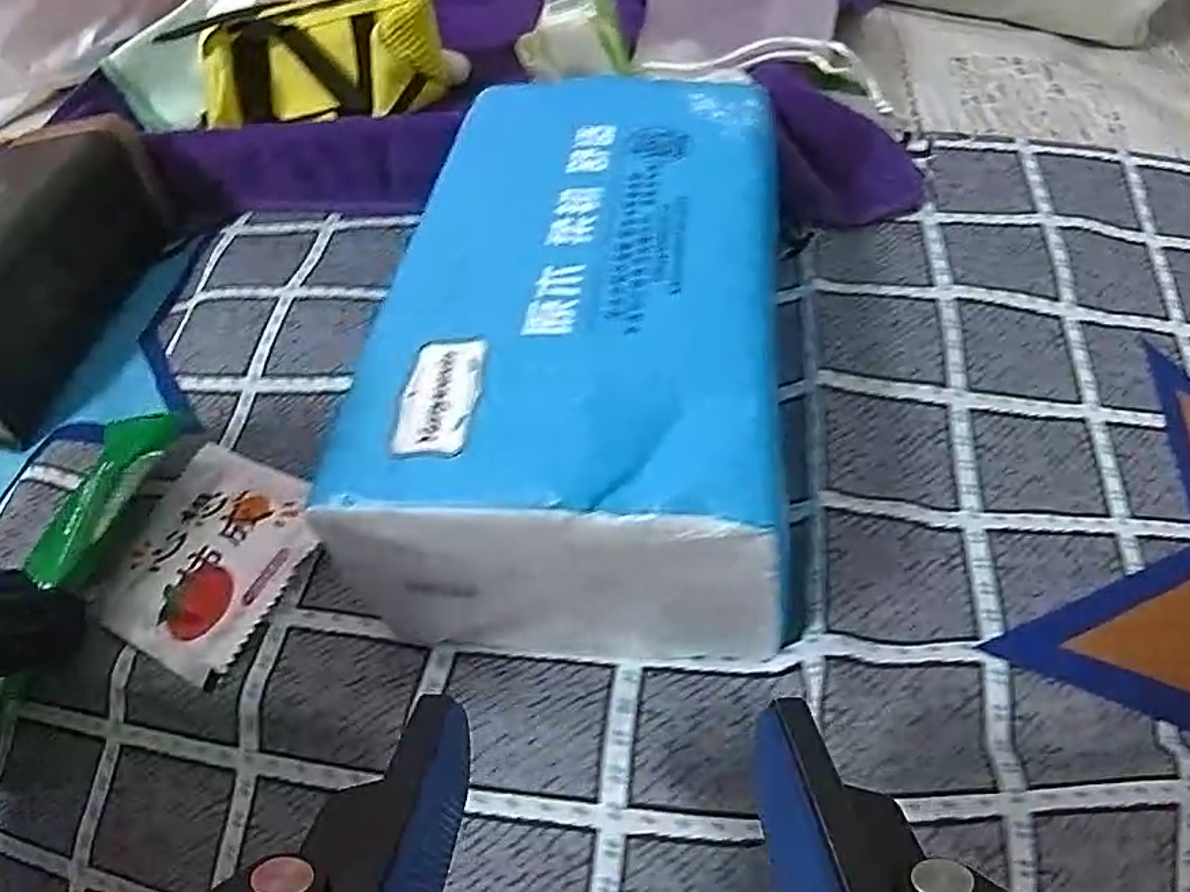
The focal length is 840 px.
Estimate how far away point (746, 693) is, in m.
0.173
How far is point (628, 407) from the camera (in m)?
0.150
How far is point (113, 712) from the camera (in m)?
0.185
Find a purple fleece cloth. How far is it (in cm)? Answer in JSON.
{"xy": [847, 172], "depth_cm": 25.6}
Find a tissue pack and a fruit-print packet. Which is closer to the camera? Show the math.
Tissue pack: at (552, 467), depth ≈ 14.5 cm
Fruit-print packet: at (226, 541), depth ≈ 20.8 cm
Compare the depths: 14.5 < 20.8
Closer to the camera: tissue pack
